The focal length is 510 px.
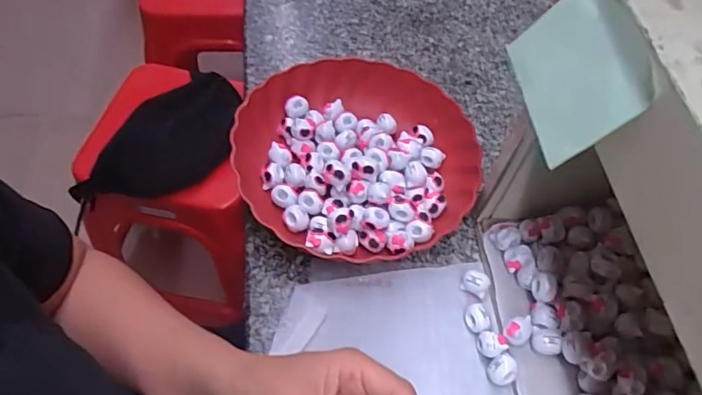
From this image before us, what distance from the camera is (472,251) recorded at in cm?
50.7

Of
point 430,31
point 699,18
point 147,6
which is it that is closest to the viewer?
point 699,18

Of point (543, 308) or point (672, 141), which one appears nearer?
point (672, 141)

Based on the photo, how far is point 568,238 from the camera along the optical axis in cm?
47.0

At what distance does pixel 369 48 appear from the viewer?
67.2cm

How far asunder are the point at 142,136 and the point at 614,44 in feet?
2.460

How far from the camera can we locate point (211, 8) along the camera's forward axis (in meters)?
1.232

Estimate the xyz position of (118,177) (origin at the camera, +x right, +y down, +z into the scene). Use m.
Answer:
(-0.369, -0.031, 0.832)

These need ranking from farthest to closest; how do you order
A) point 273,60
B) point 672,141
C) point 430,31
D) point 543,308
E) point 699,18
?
point 430,31 → point 273,60 → point 543,308 → point 699,18 → point 672,141

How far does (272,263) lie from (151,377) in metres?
0.172

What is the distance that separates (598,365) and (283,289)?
10.64 inches

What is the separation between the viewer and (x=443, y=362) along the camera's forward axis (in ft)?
1.453

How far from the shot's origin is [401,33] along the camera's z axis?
69.7 centimetres

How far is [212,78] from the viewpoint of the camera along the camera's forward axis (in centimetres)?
95.3

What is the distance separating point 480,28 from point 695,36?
48.7 cm

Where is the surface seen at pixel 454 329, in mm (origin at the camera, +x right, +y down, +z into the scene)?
(93, 119, 455)

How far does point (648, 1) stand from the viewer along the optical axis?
28.0 centimetres

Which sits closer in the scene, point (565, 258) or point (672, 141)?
point (672, 141)

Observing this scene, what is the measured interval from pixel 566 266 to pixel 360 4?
0.463 metres

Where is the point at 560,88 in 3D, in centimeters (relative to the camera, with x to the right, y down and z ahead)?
(12.8, -6.6, 31.1)

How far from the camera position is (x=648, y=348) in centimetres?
43.0

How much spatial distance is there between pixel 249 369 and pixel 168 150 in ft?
2.037

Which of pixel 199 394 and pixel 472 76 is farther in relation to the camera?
pixel 472 76
